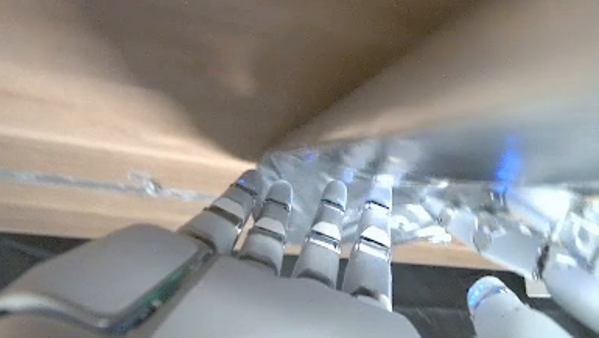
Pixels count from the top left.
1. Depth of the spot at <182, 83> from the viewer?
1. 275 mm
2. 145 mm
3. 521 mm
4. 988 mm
2.
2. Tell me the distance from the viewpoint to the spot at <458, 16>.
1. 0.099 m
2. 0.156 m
1.
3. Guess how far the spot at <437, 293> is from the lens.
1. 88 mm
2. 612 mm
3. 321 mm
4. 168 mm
2.
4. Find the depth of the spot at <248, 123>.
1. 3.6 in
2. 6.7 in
2.
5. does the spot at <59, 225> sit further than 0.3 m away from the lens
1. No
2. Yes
2.
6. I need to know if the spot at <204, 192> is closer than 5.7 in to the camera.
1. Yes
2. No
2.
